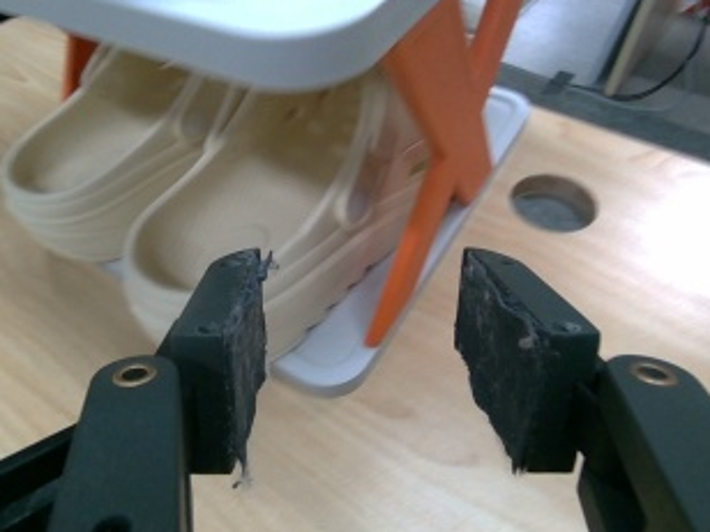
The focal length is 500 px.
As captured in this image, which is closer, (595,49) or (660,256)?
(660,256)

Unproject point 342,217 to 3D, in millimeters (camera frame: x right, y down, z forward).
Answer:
(-6, -21, 215)

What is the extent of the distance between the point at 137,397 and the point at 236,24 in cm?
8.3

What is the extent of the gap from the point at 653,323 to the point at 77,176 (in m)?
0.316

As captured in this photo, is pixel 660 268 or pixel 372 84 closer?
pixel 372 84

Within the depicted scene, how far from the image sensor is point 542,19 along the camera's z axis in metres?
1.759

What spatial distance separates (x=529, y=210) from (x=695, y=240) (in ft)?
0.288

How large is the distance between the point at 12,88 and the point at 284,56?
427mm

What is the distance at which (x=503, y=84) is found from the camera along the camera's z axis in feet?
4.994

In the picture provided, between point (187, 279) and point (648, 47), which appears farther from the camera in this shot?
point (648, 47)

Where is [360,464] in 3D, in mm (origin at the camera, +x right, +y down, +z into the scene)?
(2, 85, 215)

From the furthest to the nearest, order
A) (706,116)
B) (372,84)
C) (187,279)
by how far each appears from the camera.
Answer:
(706,116)
(187,279)
(372,84)

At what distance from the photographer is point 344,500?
8.12 inches

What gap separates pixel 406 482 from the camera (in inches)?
8.29

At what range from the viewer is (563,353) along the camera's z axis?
73mm

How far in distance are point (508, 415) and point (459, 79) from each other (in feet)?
0.453

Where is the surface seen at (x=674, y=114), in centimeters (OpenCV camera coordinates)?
(87.2, -41.8, 142.2)

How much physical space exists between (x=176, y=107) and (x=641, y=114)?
150.4 centimetres

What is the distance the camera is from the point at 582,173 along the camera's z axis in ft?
1.063

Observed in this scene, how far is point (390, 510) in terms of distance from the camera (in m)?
0.204

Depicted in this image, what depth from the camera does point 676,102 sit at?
1.451m

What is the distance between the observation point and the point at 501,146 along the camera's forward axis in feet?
1.085

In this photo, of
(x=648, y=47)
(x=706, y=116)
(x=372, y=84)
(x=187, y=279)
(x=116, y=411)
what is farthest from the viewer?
(x=648, y=47)
